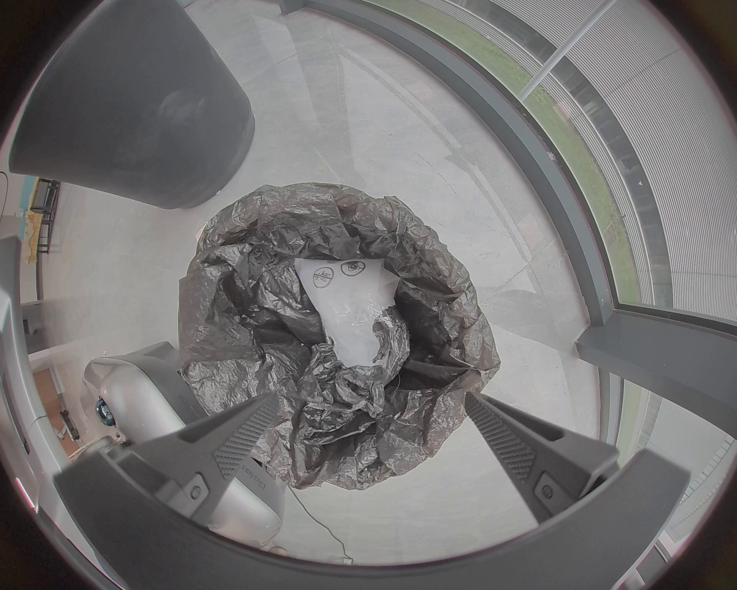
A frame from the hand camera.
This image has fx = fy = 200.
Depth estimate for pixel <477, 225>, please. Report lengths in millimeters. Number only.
330
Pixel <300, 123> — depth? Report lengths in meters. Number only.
0.317
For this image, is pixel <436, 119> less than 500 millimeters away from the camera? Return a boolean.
True
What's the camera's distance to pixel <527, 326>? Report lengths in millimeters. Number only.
347
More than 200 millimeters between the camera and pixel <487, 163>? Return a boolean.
True
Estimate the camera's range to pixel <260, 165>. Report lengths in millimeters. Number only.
326
